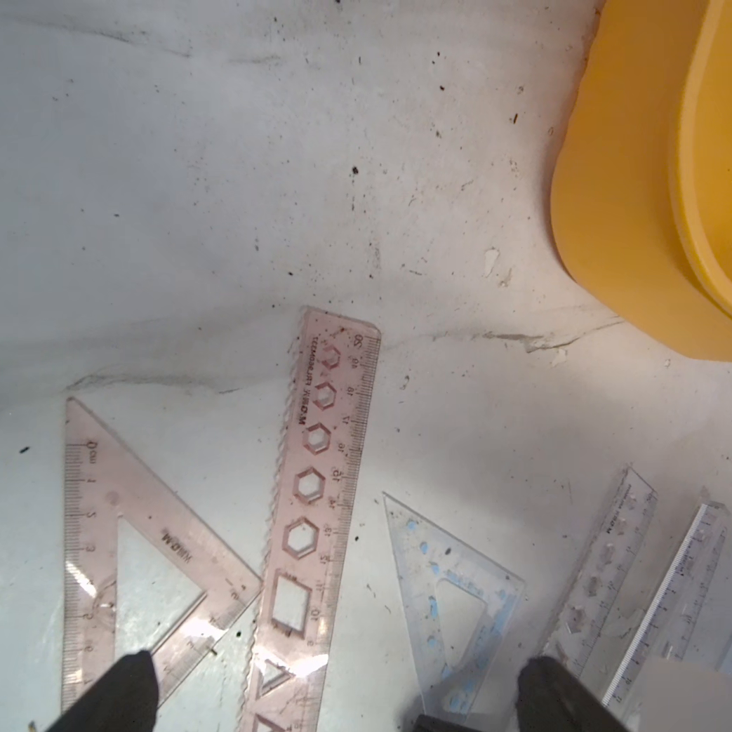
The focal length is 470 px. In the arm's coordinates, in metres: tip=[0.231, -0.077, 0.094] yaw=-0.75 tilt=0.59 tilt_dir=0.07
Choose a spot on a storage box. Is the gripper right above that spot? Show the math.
Storage box: at (615, 218)
Spot straight below the gripper: (253, 557)
Gap right in the picture ≈ 0.123 m
Gap up in the picture ≈ 0.113 m
Picture right, in the arm's axes = (cos(yaw), sin(yaw)) = (cos(-0.75), sin(-0.75)) = (0.732, -0.682)
Picture up, in the arm's axes = (-sin(yaw), cos(yaw)) = (0.682, 0.732)
Move = gap right · picture right + gap up · picture up = 0.123 · (0.732, -0.682) + 0.113 · (0.682, 0.732) = (0.167, -0.001) m
Target = tip + move = (0.231, -0.077) + (0.167, -0.001) = (0.398, -0.078) m
Length of the move = √(0.167² + (-0.001)²) = 0.167 m
Lined up (within 0.02 m)? 0.167 ≥ 0.02, so no
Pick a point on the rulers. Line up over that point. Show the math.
Rulers: at (314, 511)
Spot straight below the gripper: (253, 557)
Gap right in the picture ≈ 0.022 m
Gap up in the picture ≈ 0.014 m
Picture right, in the arm's axes = (cos(yaw), sin(yaw)) = (cos(-0.75), sin(-0.75)) = (0.732, -0.682)
Picture up, in the arm's axes = (-sin(yaw), cos(yaw)) = (0.682, 0.732)
Move = gap right · picture right + gap up · picture up = 0.022 · (0.732, -0.682) + 0.014 · (0.682, 0.732) = (0.026, -0.005) m
Target = tip + move = (0.231, -0.077) + (0.026, -0.005) = (0.257, -0.082) m
Length of the move = √(0.026² + (-0.005)²) = 0.026 m
Lined up before moving (within 0.02 m)? 0.026 ≥ 0.02, so no
